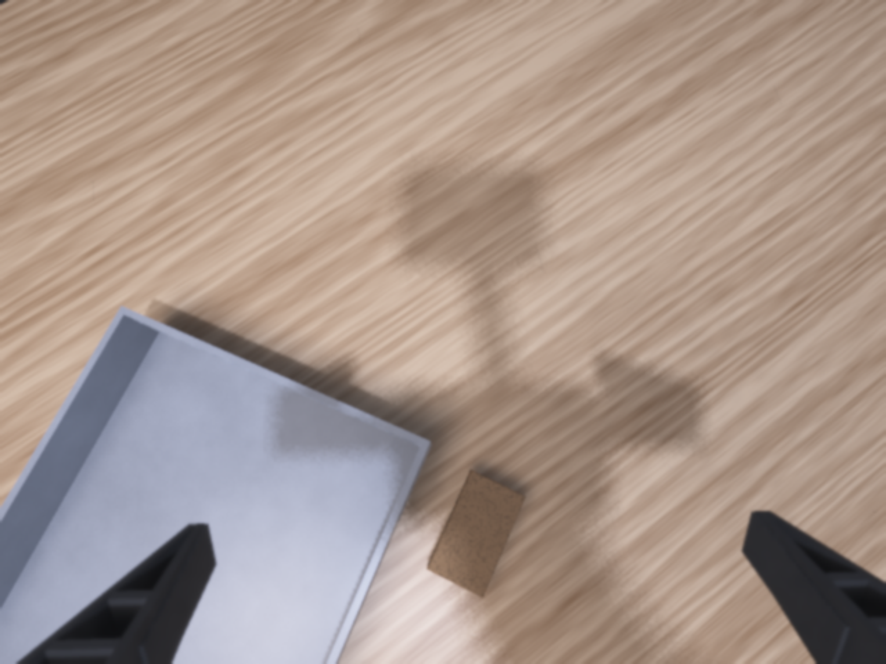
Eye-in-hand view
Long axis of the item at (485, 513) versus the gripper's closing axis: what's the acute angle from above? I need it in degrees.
about 63 degrees
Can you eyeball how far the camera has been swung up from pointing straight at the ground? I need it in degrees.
about 14 degrees
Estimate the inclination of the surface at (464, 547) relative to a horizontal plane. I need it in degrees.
about 0 degrees
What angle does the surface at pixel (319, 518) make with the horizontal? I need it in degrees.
about 0 degrees
